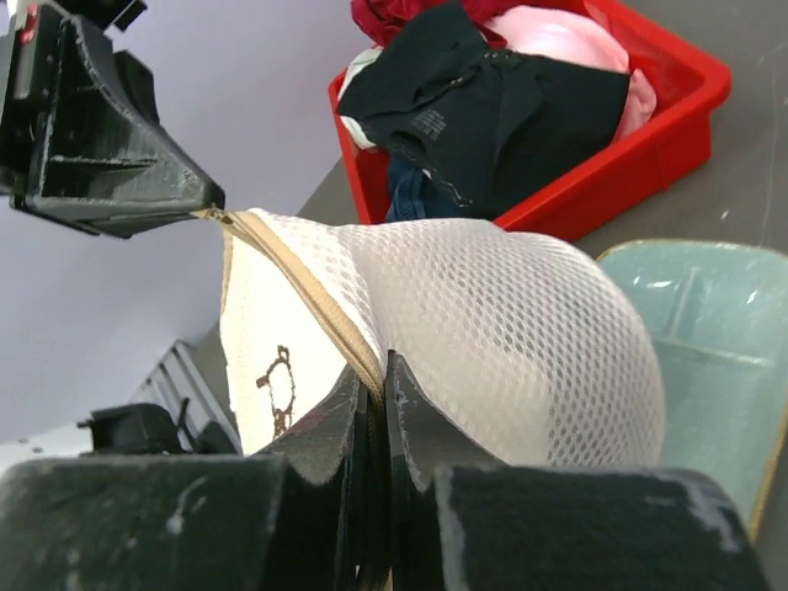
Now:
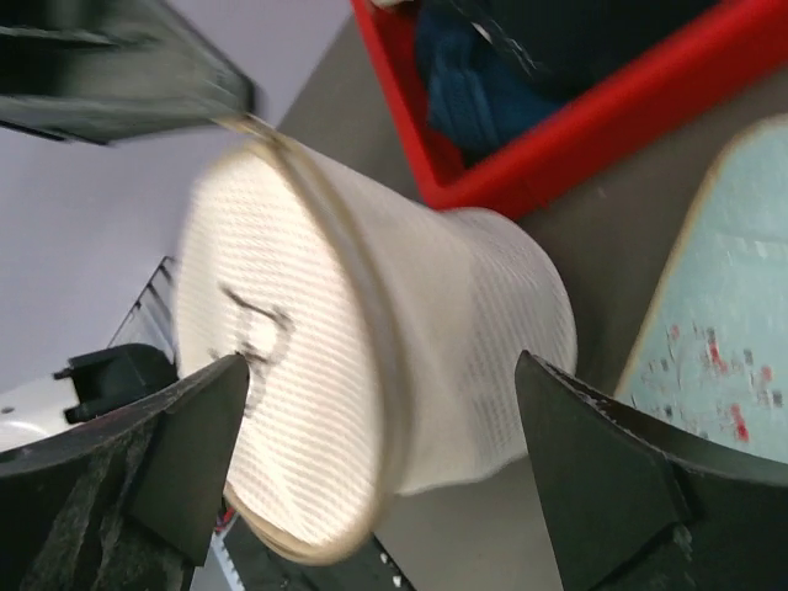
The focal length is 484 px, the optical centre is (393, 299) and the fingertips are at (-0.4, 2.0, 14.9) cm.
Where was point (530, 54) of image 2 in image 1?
[458, 193]
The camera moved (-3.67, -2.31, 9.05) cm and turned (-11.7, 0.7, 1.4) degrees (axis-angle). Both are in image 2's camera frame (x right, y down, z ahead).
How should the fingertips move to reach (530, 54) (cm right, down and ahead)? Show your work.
In image 1: (458, 193)
Lens distortion: small
Corrected for the turn = (458, 193) rotated by (11.7, -0.7, -1.4) degrees = (452, 82)
Parallax in x = 452 - 530 = -78 px
Pixels from centre = 452 - 393 = 59 px
Depth = (focal length * move right - pixels from centre * move ahead) / parallax = (484 * (-3.67) - 59 * 9.05) / (-78) = (-1776.28 - 533.95) / (-78) = -2310.23 / (-78) = 29.6 cm
Right of the camera = (x - centre x) * depth / focal length = (530 - 393) * 29.6 / 484 = 8.4 cm
Down from the camera = (y - centre y) * depth / focal length = (54 - 299) * 29.6 / 484 = -15.0 cm
From the fingertips = (right, down, depth) - fingertips = (8.4, -15.0, 29.6) - (-0.4, 2.0, 14.9) = (8.8, -17.0, 14.7) cm
Between the fingers? no
